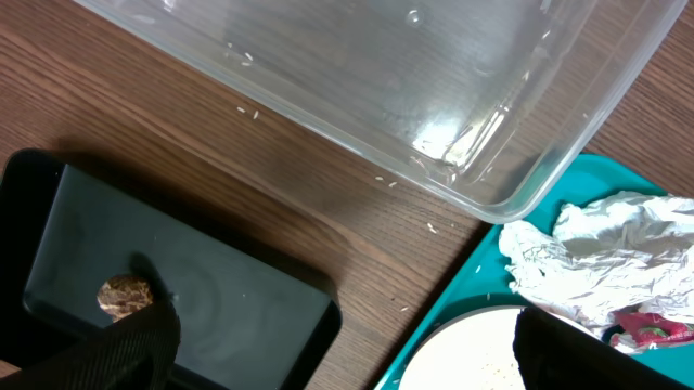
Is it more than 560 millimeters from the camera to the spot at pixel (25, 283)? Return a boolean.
False

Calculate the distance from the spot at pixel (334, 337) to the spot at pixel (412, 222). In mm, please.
Around 113 millimeters

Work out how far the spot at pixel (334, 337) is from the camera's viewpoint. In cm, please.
Around 28.7 centimeters

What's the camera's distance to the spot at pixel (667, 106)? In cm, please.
Around 25.8 centimeters

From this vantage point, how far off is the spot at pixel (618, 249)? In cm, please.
Around 24.7 centimeters

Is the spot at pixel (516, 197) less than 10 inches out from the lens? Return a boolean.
True

